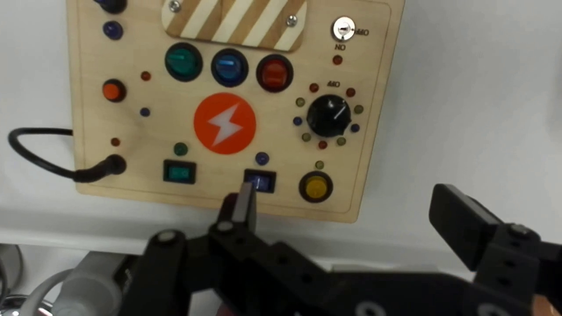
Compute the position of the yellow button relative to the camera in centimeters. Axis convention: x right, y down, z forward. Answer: (2.3, 1.6, 20.8)
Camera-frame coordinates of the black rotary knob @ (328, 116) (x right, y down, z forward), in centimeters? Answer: (2.7, -2.4, 18.5)
